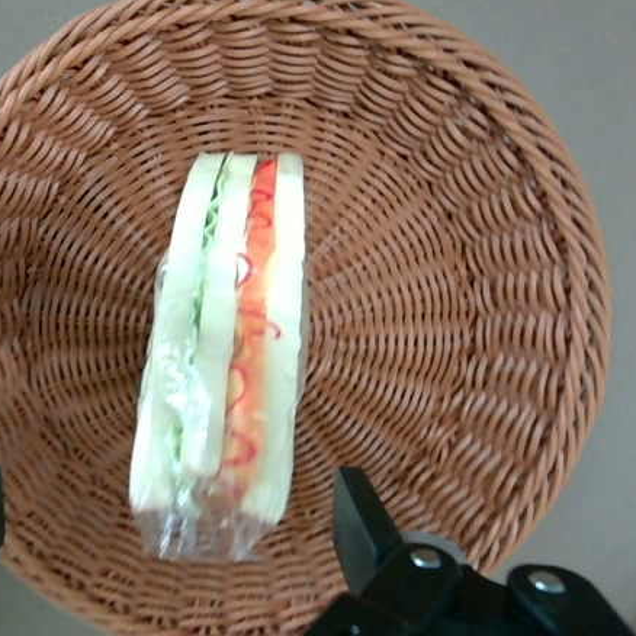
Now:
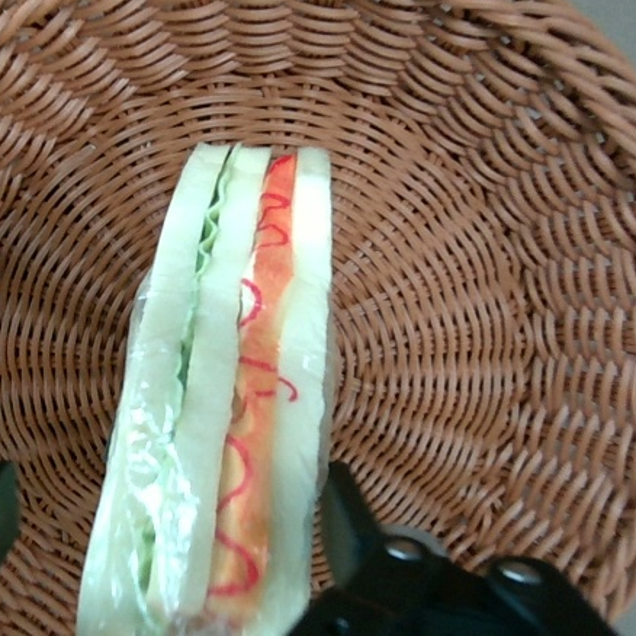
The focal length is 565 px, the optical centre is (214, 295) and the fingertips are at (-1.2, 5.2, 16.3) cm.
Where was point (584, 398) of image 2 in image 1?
[514, 346]
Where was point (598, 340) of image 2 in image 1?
[521, 298]
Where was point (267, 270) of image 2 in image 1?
[256, 245]
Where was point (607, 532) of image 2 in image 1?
[533, 448]
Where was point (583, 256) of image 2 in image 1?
[504, 232]
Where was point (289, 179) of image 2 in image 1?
[271, 178]
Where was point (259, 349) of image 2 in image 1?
[251, 302]
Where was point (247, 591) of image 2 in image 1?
[248, 462]
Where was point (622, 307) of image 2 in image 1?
[535, 270]
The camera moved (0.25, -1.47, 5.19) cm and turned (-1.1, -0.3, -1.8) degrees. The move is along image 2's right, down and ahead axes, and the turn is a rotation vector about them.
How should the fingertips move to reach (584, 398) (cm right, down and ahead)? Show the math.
In image 1: (514, 346)
Lens distortion: small
With the camera's turn undone = (514, 346) rotated by (1.1, 0.3, 1.8) degrees = (516, 345)
Shift in x = 516 - 584 = -68 px
Pixels from centre = 516 - 214 = 302 px
Depth = (focal length * move right - pixels from centre * move ahead) / shift = (565 * 0.25 - 302 * 5.19) / (-68) = (141.25 - 1567.38) / (-68) = -1426.13 / (-68) = 21.0 cm
Right of the camera ≈ 13.9 cm
Down from the camera ≈ 3.9 cm
Offset = (right, down, depth) - fingertips = (13.9, 3.9, 21.0) - (-1.2, 5.2, 16.3) = (15.1, -1.3, 4.7) cm
Between the fingers? no
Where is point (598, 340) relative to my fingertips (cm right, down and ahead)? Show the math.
In image 1: (521, 298)
Lens distortion: small
With the camera's turn undone = (521, 298) rotated by (1.1, 0.3, 1.8) degrees = (525, 297)
Shift in x = 525 - 598 = -73 px
Pixels from centre = 525 - 214 = 311 px
Depth = (focal length * move right - pixels from centre * move ahead) / shift = (565 * 0.25 - 311 * 5.19) / (-73) = (141.25 - 1614.09) / (-73) = -1472.84 / (-73) = 20.2 cm
Right of the camera = (x - centre x) * depth / focal length = (598 - 214) * 20.2 / 565 = 13.7 cm
Down from the camera = (y - centre y) * depth / focal length = (340 - 295) * 20.2 / 565 = 1.6 cm
Offset = (right, down, depth) - fingertips = (13.7, 1.6, 20.2) - (-1.2, 5.2, 16.3) = (14.9, -3.6, 3.9) cm
Between the fingers? no
